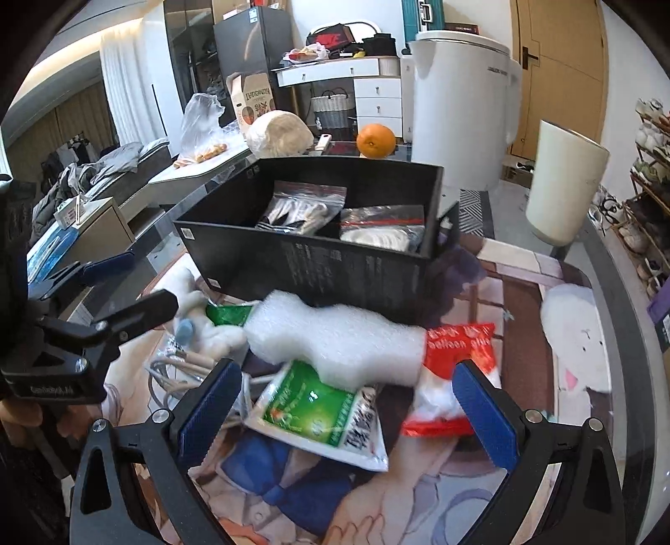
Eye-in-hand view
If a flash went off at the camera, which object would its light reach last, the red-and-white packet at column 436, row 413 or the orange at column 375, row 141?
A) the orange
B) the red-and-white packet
A) the orange
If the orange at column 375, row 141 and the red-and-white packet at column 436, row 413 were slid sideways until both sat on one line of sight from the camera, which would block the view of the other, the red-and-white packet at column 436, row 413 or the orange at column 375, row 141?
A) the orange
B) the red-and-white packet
B) the red-and-white packet
